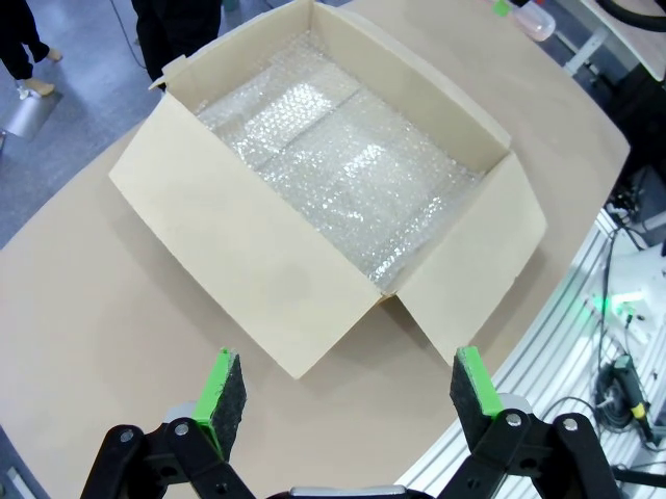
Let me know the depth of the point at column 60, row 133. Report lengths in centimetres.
Depth: 139.7 cm.
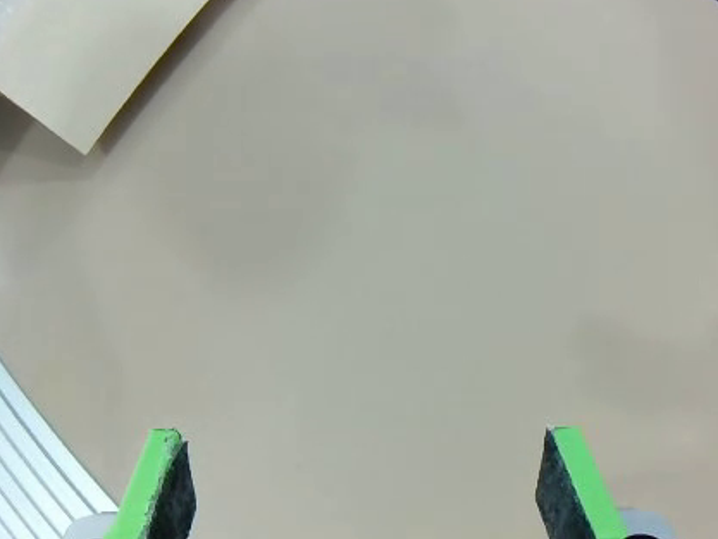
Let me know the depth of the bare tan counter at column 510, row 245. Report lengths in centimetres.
Depth: 40.3 cm.
